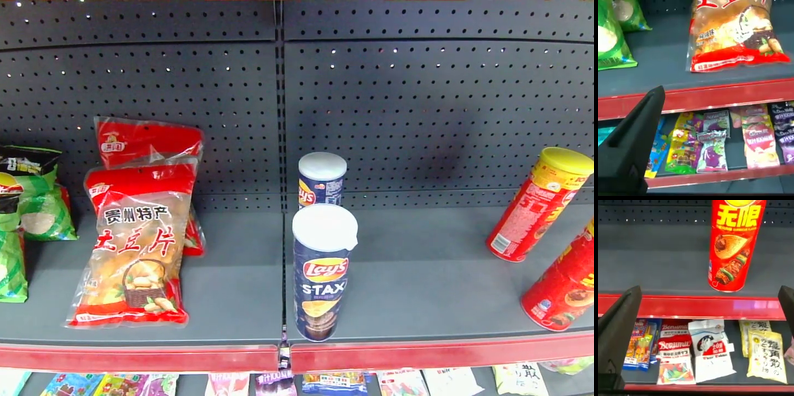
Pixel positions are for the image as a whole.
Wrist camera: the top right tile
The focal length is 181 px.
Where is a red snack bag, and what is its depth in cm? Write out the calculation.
Location: (736, 32)
Edges: (689, 36), (775, 36)
Apparent size = 775 - 689 = 86 px
Physical size ~ 14.7 cm
Depth = focal length * physical size / apparent size = 181 * 14.7 / 86 = 30.9 cm
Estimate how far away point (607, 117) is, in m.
0.302
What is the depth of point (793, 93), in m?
0.298
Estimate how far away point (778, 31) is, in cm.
39.0
